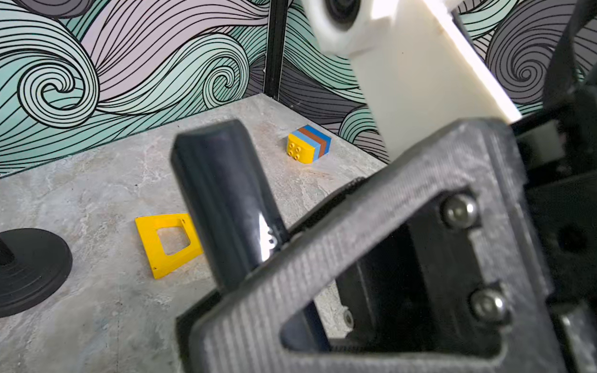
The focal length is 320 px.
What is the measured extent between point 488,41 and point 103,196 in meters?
0.682

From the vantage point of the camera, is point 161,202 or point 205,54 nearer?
point 161,202

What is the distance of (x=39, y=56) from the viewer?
51.0 centimetres

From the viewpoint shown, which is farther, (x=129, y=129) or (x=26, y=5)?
(x=129, y=129)

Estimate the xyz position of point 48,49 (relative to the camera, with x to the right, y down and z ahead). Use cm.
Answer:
(-36.7, -18.7, 51.6)

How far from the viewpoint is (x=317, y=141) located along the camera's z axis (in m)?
0.647

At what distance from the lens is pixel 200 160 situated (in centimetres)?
7.7

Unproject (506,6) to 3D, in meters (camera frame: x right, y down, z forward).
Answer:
(0.347, -0.277, 0.542)

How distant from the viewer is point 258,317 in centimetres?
6.1

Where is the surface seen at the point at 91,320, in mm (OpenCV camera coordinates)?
(-228, 140, 355)

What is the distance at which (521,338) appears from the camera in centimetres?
6.8

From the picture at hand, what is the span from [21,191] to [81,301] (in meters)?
0.218

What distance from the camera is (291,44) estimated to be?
0.843 meters

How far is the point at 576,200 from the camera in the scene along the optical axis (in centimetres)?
7.2

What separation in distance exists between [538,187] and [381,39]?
0.073 metres

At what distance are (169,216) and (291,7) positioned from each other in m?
0.574

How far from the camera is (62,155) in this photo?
574 millimetres

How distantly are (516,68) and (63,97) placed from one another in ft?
2.502

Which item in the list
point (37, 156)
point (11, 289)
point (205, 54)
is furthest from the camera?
point (205, 54)

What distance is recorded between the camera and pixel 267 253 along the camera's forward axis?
0.074 metres

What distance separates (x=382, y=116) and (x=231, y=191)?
8.2 cm

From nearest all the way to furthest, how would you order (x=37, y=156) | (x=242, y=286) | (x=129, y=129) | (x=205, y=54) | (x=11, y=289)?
(x=242, y=286)
(x=11, y=289)
(x=37, y=156)
(x=129, y=129)
(x=205, y=54)
